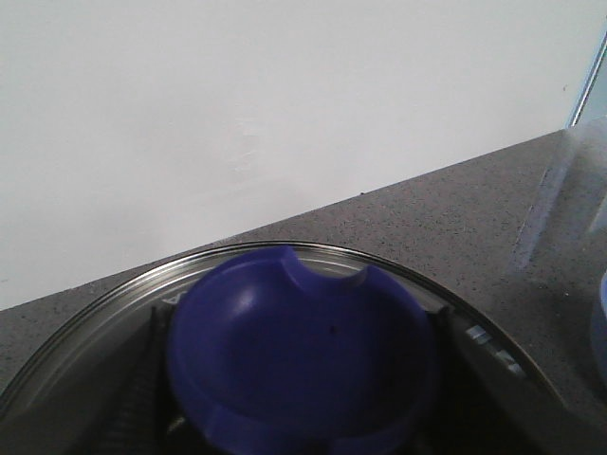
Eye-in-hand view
Pick the nearer of pixel (x=276, y=140) and pixel (x=65, y=333).
Pixel (x=65, y=333).
What's the depth to pixel (x=555, y=408)? Use metres.
0.074 m.
Which sits in front relative to the camera, pixel (x=207, y=254) or pixel (x=416, y=70)?
Pixel (x=207, y=254).
Which is nearer to the camera, would you say: pixel (x=407, y=63) or pixel (x=340, y=435)?
Pixel (x=340, y=435).
